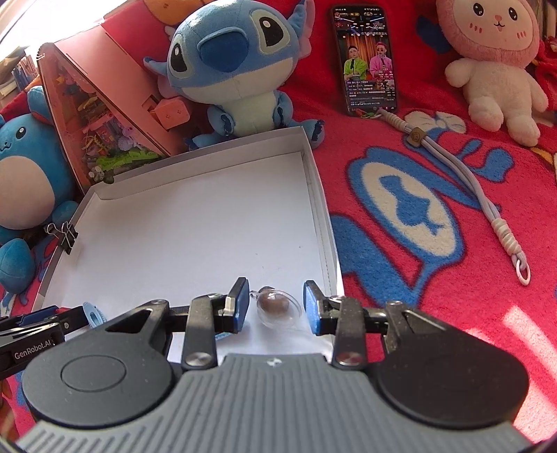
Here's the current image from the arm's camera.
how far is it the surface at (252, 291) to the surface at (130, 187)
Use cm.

It's about 23.1 cm.

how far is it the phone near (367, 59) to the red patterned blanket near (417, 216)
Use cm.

It's about 23.3 cm.

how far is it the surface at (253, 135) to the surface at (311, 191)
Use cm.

It's about 9.1 cm.

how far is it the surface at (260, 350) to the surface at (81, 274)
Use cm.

It's about 22.8 cm.

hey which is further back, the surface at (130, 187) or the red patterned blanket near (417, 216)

The surface at (130, 187) is farther.

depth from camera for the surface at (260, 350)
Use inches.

I'd say 6.2 in.

